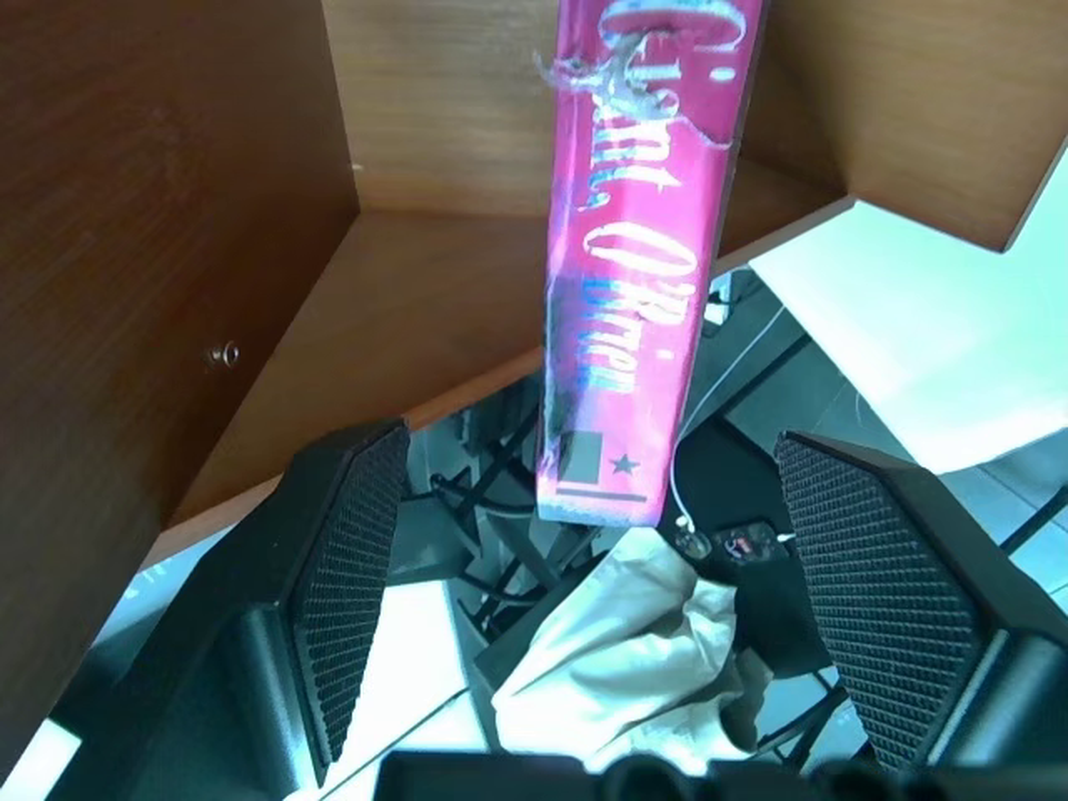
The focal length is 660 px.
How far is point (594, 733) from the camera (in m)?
1.02
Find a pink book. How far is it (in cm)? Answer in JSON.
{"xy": [651, 74], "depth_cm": 10.1}
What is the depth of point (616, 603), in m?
1.08
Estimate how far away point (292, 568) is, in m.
0.07
